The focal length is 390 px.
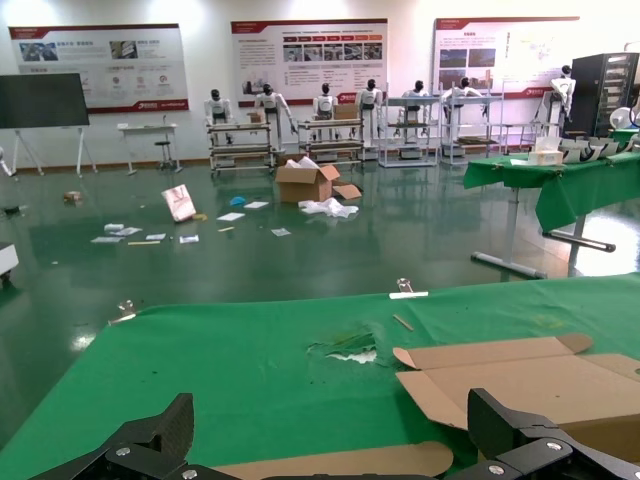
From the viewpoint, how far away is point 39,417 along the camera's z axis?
1.595 feet

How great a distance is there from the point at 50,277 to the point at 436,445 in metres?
3.36

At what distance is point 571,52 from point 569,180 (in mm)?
6129

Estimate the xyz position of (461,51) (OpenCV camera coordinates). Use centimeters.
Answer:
(245.0, -317.3, 661.7)

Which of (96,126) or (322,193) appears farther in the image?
(96,126)

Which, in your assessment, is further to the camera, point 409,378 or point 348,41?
point 348,41

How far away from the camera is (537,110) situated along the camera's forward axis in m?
7.00

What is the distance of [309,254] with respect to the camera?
318.9cm

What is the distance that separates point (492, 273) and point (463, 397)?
2.49 metres

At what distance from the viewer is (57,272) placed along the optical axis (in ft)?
10.06

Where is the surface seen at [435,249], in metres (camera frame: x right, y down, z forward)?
(0.958, 0.092, 3.184)

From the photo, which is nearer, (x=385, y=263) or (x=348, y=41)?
(x=385, y=263)

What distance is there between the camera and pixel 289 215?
4.24 m

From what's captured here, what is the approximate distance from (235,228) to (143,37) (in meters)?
4.57

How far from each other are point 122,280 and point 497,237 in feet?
9.96

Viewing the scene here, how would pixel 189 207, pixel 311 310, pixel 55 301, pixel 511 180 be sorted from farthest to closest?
1. pixel 189 207
2. pixel 55 301
3. pixel 511 180
4. pixel 311 310

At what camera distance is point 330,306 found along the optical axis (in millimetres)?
727

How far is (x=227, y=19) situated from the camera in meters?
6.42

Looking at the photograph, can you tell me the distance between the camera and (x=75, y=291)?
2.74 m

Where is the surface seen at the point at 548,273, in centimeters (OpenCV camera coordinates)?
(151.6, 23.2, 255.3)

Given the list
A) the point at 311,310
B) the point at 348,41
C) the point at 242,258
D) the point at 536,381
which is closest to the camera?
the point at 536,381

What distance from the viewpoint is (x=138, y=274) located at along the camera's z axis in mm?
2971

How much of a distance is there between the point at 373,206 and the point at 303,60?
3.57 m
